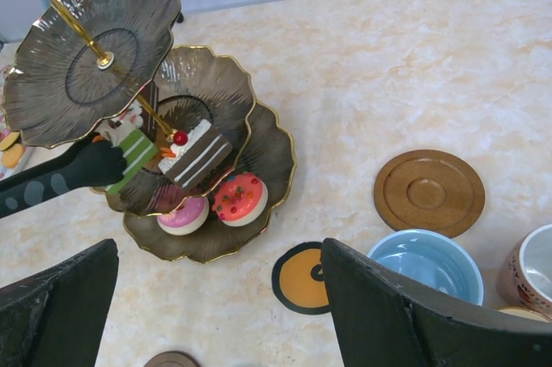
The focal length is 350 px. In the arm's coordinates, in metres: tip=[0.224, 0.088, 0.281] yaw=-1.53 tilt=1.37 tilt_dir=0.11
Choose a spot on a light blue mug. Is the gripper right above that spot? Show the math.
Light blue mug: at (418, 252)
Going straight down, the gripper lands at: (300, 329)
Offset right in the image: about 0.126 m
Offset up in the image: about 0.062 m
Image right, in the arm's axes = (cos(yaw), sin(yaw)) = (cos(-1.53), sin(-1.53)) = (0.041, -0.999)
Image up, in the arm's axes = (-sin(yaw), cos(yaw)) = (0.999, 0.041)
Move = offset right * image right + offset up * image up = 0.126 * (0.041, -0.999) + 0.062 * (0.999, 0.041) = (0.067, -0.123) m
New position = tip + move = (0.224, 0.088) + (0.067, -0.123) = (0.291, -0.035) m
Distance to move = sqrt(0.067^2 + (-0.123)^2) = 0.140 m
Lined up (within 0.02 m)? 0.140 >= 0.02, so no
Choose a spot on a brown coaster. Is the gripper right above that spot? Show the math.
Brown coaster: at (429, 193)
Going straight down, the gripper lands at: (300, 329)
Offset right in the image: about 0.158 m
Offset up in the image: about 0.135 m
Image right, in the arm's axes = (cos(yaw), sin(yaw)) = (cos(-1.53), sin(-1.53)) = (0.041, -0.999)
Image up, in the arm's axes = (-sin(yaw), cos(yaw)) = (0.999, 0.041)
Move = offset right * image right + offset up * image up = 0.158 * (0.041, -0.999) + 0.135 * (0.999, 0.041) = (0.141, -0.152) m
New position = tip + move = (0.224, 0.088) + (0.141, -0.152) = (0.365, -0.064) m
Distance to move = sqrt(0.141^2 + (-0.152)^2) = 0.207 m
Lined up (within 0.02 m)? 0.207 >= 0.02, so no
